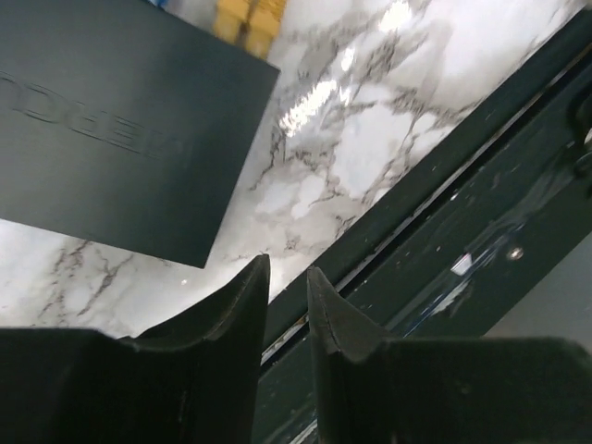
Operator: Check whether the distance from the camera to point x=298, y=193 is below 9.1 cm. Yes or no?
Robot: no
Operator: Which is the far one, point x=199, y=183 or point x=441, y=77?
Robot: point x=441, y=77
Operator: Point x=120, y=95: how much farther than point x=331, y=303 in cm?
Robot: 3.8
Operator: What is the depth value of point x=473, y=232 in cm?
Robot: 24.7
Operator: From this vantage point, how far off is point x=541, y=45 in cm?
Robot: 21.8
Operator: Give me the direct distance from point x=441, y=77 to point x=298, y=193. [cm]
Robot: 10.6
